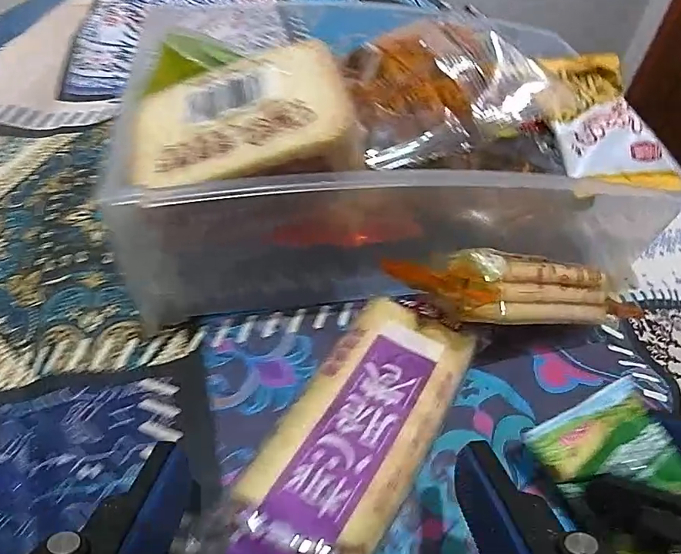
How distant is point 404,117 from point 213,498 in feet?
0.47

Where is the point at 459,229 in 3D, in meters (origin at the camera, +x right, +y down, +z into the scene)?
(0.044, -0.018, 0.171)

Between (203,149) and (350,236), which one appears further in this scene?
(350,236)

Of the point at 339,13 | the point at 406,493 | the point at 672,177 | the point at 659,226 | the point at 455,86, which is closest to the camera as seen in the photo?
the point at 406,493

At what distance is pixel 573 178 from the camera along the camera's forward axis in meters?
0.16

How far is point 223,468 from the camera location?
14.0cm

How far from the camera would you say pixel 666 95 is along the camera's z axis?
1587 mm

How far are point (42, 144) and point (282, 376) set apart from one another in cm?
22.0

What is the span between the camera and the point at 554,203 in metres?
0.17

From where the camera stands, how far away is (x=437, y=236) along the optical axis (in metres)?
0.17

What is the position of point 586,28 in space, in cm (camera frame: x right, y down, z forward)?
(100.8, -104.4, 156.5)

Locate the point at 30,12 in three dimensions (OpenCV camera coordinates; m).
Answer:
(-0.355, -0.323, 0.403)

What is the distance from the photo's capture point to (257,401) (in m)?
0.16

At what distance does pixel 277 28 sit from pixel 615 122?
0.600ft

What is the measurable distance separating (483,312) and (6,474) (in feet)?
0.58

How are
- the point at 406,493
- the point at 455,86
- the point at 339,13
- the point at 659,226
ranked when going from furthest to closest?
the point at 339,13 > the point at 659,226 > the point at 455,86 > the point at 406,493

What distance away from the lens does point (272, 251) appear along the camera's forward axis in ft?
0.53

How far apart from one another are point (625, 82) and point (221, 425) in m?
2.34

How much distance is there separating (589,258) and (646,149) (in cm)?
6.2

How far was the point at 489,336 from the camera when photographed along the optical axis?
18.5 cm

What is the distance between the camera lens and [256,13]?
0.756 feet

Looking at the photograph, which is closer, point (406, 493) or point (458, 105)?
point (406, 493)

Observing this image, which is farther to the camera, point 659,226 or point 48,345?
point 659,226
